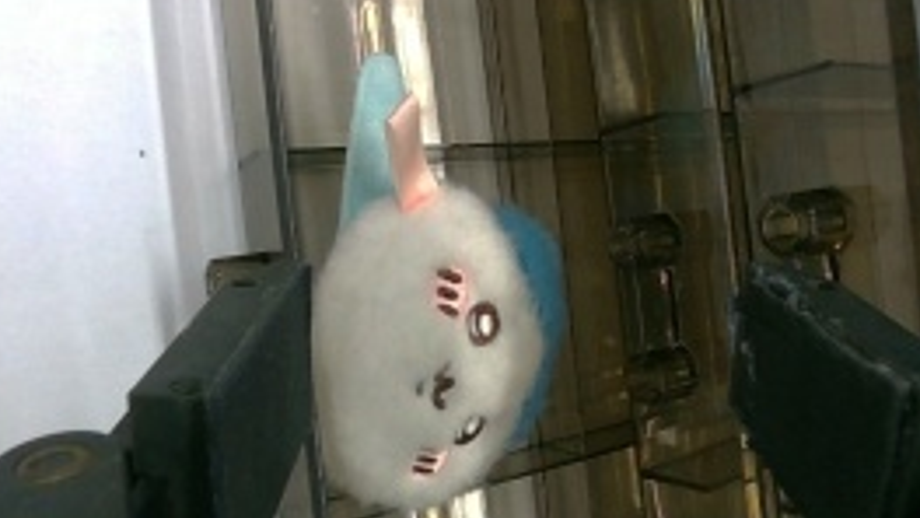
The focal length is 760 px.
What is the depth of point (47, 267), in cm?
13.9
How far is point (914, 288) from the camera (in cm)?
10.7
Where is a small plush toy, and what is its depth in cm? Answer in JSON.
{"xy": [439, 299], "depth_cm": 13.2}
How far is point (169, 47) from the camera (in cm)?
15.1
